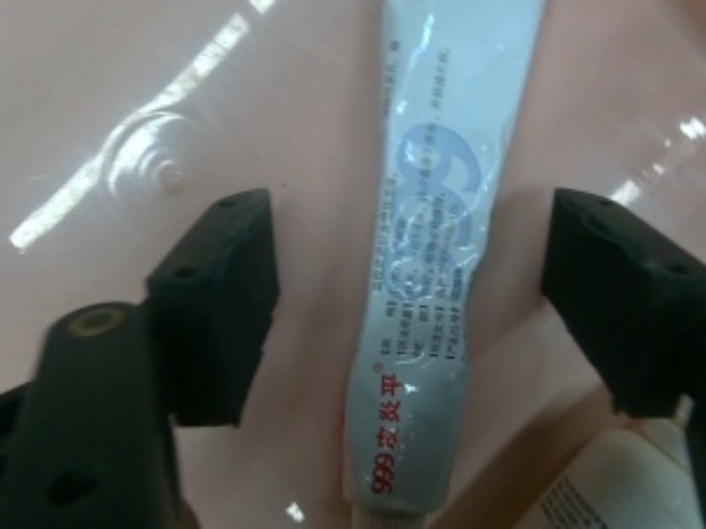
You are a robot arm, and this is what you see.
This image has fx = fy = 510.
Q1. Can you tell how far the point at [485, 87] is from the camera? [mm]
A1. About 91mm

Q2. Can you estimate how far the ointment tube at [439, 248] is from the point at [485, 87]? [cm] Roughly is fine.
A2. About 3cm

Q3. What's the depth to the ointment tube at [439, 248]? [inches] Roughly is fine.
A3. About 4in

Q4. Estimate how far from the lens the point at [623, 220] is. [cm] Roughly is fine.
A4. About 8cm

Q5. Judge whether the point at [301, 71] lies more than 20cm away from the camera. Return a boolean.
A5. False

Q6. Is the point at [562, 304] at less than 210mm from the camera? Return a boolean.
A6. True

